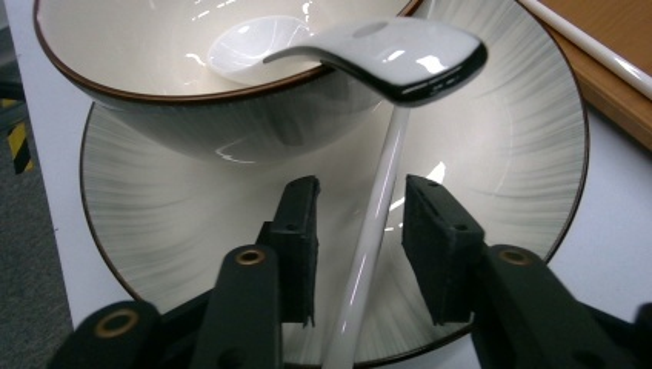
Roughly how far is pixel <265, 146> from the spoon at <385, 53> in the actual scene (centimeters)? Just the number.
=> 4.7
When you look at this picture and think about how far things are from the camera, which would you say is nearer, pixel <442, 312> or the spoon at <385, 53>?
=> spoon at <385, 53>
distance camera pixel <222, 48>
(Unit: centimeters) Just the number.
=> 13.5
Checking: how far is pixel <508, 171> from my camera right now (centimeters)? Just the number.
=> 12.3
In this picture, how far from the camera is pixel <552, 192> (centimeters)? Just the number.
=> 10.3
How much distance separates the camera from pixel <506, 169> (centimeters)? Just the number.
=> 12.3
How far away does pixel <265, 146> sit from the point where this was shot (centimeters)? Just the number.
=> 8.9
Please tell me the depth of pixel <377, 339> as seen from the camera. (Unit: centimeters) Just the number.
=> 9.1
